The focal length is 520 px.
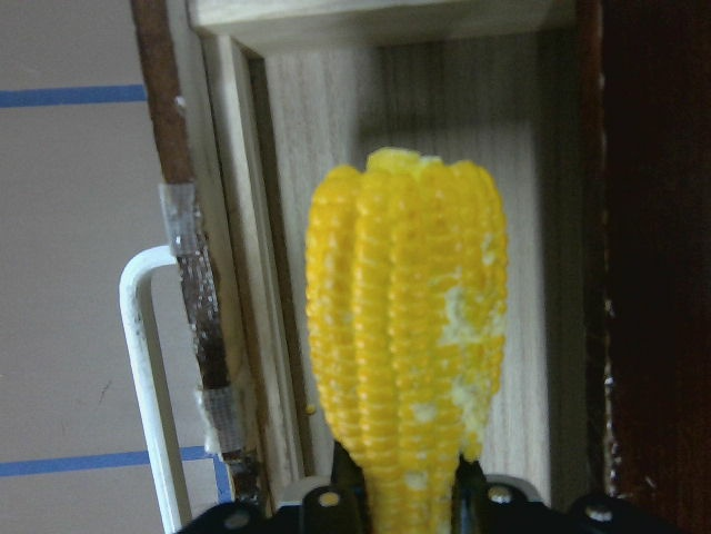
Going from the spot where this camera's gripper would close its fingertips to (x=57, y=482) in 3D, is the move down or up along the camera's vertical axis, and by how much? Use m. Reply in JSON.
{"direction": "down", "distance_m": 0.088}

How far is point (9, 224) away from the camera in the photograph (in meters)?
0.321

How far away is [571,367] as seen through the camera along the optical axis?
0.227 metres

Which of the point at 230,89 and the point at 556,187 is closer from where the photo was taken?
the point at 230,89

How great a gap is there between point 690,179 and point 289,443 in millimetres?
155

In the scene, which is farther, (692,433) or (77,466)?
(77,466)

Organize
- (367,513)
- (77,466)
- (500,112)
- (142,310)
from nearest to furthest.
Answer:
(367,513)
(142,310)
(500,112)
(77,466)

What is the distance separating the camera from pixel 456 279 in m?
0.119

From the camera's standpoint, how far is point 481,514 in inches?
4.29

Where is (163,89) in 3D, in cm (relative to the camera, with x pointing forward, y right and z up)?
(13.4, -5.1, 4.7)

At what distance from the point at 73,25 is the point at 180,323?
7.56 inches

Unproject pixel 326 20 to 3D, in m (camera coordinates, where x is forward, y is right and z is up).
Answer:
(0.161, -0.010, 0.078)

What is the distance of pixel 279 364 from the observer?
188mm

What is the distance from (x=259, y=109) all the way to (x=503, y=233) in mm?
121

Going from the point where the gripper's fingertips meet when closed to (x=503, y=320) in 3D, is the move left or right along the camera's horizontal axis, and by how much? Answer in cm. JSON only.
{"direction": "right", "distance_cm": 2.5}

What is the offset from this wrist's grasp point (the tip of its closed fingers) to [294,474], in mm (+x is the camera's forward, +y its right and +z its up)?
(35, -37, -20)

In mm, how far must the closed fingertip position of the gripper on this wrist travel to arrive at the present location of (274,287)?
72

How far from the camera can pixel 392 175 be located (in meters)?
0.120

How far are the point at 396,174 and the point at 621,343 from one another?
0.079 metres

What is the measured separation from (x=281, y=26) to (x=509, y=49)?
0.093 meters

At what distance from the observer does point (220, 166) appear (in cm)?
16.7

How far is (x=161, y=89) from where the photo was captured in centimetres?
13.4

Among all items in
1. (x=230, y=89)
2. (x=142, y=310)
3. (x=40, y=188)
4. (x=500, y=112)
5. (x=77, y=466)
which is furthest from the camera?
(x=77, y=466)

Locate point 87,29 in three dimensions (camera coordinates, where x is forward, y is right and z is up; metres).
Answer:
(0.308, -0.163, 0.144)

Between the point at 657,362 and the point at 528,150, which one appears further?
the point at 528,150

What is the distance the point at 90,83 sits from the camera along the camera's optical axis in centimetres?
31.3

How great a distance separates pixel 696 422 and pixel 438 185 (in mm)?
105
